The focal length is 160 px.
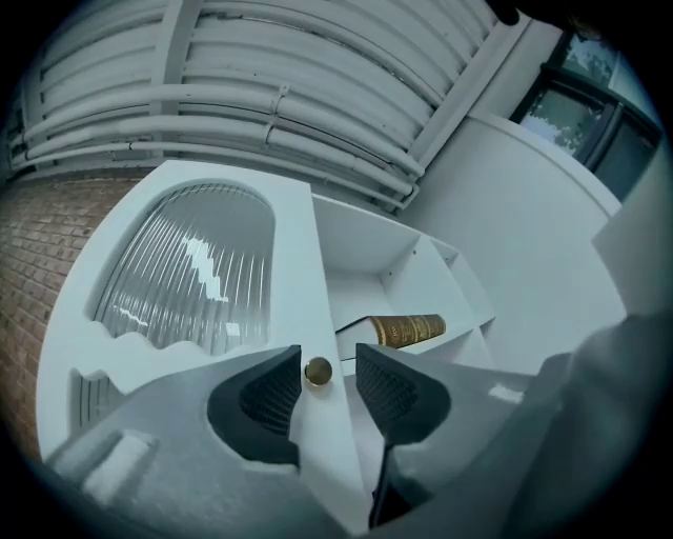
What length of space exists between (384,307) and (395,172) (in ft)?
3.75

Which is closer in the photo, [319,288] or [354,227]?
[319,288]

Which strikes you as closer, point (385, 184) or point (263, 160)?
point (263, 160)

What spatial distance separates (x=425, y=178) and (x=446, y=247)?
0.93 m

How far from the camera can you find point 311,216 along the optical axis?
0.24 m

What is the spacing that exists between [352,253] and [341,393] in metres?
0.42

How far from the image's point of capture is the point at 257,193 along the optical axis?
224 mm

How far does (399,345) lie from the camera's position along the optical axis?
7.33 inches

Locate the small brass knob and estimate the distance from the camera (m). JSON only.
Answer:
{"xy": [318, 371], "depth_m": 0.107}

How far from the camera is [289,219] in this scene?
0.21m

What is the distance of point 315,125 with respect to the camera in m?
0.64

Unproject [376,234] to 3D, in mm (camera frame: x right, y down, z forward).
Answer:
(122, -95, 450)

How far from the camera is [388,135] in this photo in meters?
1.02

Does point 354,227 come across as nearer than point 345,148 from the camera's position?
Yes

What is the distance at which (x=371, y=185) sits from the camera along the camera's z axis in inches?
40.87

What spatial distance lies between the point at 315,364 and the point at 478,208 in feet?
3.97

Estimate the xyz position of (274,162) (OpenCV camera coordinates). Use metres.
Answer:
(-0.328, -0.570, 0.750)

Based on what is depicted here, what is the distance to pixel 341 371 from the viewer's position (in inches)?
4.88
